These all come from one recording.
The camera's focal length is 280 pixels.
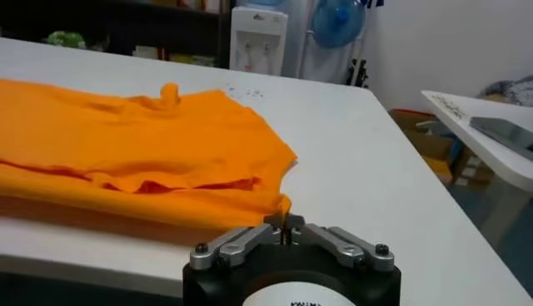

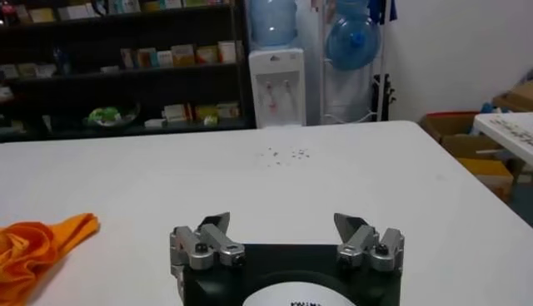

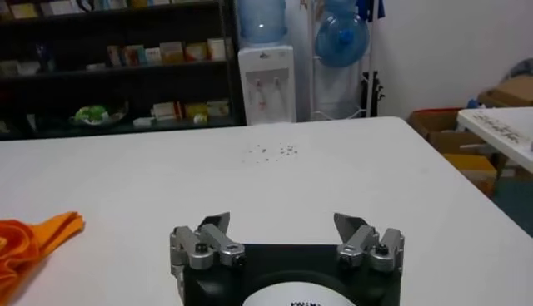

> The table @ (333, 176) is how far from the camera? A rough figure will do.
about 48 centimetres
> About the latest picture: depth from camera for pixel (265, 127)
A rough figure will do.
about 71 centimetres
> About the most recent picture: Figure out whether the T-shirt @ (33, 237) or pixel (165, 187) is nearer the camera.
the T-shirt @ (33, 237)
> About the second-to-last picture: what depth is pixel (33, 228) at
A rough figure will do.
about 38 centimetres
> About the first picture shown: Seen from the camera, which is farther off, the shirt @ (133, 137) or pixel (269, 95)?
pixel (269, 95)
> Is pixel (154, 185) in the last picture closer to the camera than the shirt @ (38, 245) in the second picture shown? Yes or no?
no
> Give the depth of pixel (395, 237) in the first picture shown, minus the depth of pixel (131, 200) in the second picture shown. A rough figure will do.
-22 centimetres
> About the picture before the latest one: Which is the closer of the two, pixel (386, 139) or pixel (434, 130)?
pixel (386, 139)
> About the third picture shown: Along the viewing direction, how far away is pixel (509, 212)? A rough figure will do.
about 146 centimetres
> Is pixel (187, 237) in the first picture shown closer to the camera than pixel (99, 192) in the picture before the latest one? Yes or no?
yes
